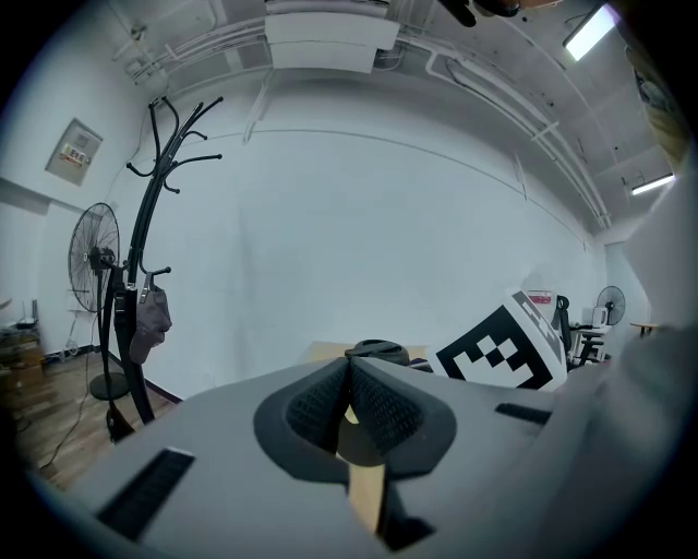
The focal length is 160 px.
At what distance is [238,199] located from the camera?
0.940 meters

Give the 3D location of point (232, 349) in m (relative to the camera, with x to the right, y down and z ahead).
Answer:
(-0.729, 0.472, 0.865)

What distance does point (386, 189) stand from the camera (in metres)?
1.037

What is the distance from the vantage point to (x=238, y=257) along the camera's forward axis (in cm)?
91.1

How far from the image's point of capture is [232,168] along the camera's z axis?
955mm

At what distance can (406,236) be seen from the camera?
101.9 centimetres

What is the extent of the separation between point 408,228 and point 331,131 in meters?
0.970

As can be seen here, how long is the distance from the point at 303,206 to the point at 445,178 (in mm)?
1111

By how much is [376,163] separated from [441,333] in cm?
126.6

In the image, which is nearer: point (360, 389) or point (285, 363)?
point (360, 389)

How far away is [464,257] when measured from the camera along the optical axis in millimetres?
1054

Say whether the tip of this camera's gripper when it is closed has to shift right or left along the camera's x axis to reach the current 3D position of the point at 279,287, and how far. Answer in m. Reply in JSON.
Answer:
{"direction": "left", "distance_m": 0.410}

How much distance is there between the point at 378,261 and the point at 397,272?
0.134 meters

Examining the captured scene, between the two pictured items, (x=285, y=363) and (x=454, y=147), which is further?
(x=454, y=147)

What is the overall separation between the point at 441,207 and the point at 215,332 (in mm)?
1762

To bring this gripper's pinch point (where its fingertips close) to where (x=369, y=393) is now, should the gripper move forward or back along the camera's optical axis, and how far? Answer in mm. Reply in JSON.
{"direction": "back", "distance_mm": 26}

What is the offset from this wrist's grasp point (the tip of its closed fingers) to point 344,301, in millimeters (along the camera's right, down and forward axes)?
(-36, 103, 837)

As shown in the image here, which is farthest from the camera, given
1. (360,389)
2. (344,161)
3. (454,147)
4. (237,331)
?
(454,147)

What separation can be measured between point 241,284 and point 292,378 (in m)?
1.030

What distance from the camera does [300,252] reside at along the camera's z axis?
0.948m

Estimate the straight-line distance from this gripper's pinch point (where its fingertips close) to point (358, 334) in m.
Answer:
0.880

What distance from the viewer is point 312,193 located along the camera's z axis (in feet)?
3.240

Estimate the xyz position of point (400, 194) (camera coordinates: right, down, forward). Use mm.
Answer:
(355, -548, 1043)

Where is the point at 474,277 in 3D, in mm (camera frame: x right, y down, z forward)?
(930, 22, 1051)

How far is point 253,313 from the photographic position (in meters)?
0.894

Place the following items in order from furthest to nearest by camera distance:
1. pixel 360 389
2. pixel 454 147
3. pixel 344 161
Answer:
pixel 454 147 → pixel 344 161 → pixel 360 389
